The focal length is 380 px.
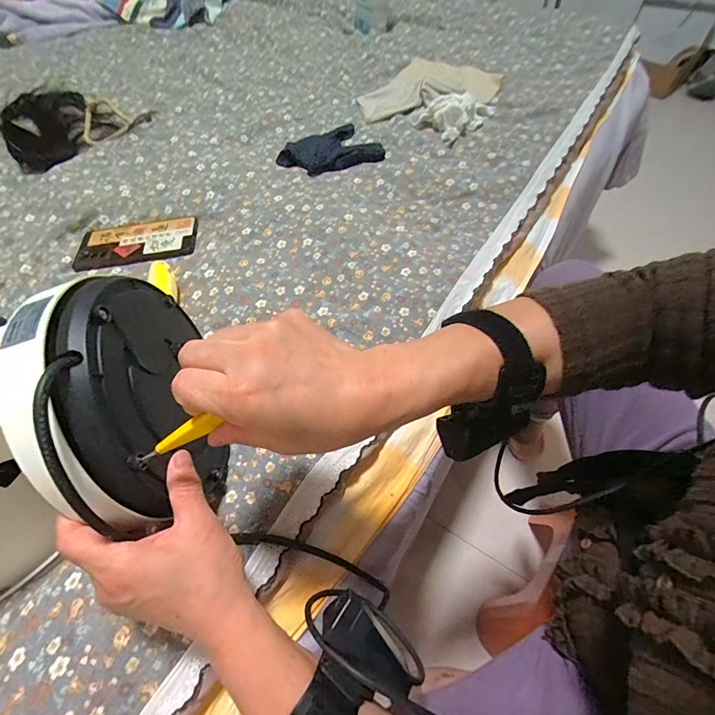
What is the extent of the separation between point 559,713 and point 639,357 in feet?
1.051

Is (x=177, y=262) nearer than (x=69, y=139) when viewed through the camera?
Yes

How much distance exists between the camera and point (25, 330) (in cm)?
23.5

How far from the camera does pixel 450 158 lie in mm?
588

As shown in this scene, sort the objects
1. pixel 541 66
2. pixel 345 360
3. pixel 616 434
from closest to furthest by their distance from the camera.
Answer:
pixel 345 360 < pixel 616 434 < pixel 541 66

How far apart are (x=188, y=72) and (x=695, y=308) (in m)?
1.004

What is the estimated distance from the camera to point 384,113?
653mm

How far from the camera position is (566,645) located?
38.3 cm

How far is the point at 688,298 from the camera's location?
235mm

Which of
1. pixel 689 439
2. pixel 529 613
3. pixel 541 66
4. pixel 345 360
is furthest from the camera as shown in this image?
pixel 541 66

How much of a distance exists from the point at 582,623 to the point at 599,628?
0.93 inches

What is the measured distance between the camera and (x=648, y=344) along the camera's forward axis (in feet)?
0.819

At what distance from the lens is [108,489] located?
24.0 cm

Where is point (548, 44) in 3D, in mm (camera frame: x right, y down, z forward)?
(349, -571, 687)

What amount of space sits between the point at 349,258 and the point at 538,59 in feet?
1.837

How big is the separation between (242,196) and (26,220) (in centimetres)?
32.7

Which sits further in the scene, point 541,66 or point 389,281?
point 541,66

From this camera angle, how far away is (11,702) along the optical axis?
26.5 centimetres

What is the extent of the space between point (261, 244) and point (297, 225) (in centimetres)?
5.7

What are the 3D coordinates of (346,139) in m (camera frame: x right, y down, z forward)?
(-0.019, -0.363, 0.628)

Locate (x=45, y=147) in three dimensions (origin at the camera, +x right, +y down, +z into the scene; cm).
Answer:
(-57.8, -39.0, 69.8)

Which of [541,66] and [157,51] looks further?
[157,51]

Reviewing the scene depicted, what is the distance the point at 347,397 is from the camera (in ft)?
0.713
